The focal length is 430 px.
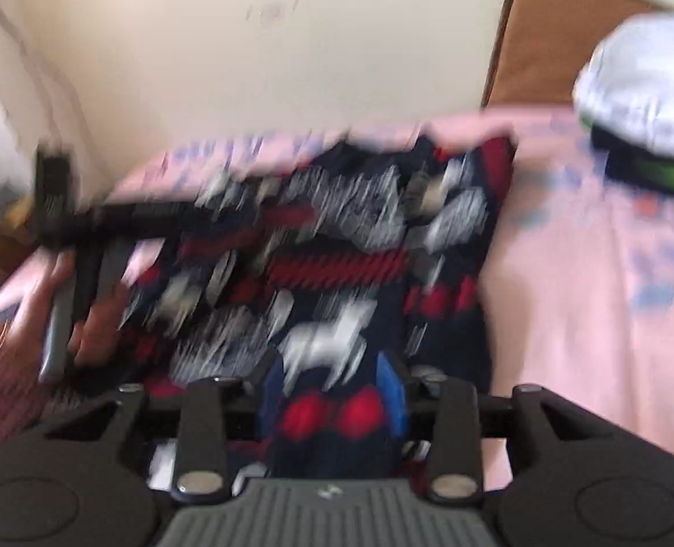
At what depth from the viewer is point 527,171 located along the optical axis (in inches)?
17.03

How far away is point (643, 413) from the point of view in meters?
0.18

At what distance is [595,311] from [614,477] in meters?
0.22

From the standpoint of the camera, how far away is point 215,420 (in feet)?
0.25

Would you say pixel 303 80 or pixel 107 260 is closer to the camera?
pixel 107 260

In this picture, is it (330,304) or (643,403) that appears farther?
(330,304)

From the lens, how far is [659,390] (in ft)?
0.61

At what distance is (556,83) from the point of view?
0.41 m

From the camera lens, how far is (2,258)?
74.2 centimetres

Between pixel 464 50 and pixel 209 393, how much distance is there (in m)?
0.49

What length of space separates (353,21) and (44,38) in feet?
2.18

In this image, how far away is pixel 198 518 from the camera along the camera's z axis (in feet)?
0.17

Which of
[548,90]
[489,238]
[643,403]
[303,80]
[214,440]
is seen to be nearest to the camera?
[214,440]

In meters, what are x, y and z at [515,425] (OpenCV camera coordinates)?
(0.036, 0.031, 0.079)

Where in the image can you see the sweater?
(338, 246)

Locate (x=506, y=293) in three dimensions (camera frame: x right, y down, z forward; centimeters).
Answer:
(11.3, 1.3, 27.4)

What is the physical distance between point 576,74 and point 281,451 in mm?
470

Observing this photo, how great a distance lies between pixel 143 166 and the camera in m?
0.75
